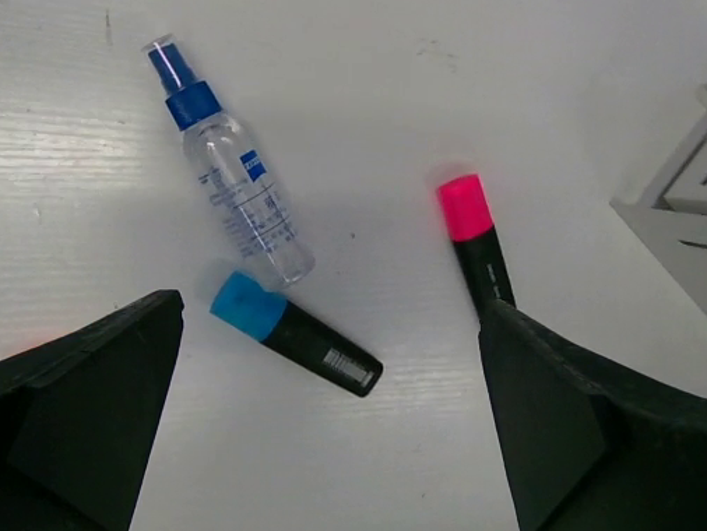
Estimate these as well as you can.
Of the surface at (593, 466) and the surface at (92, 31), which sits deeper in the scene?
surface at (92, 31)
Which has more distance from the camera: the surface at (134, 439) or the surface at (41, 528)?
surface at (134, 439)
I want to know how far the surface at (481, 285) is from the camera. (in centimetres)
33.1
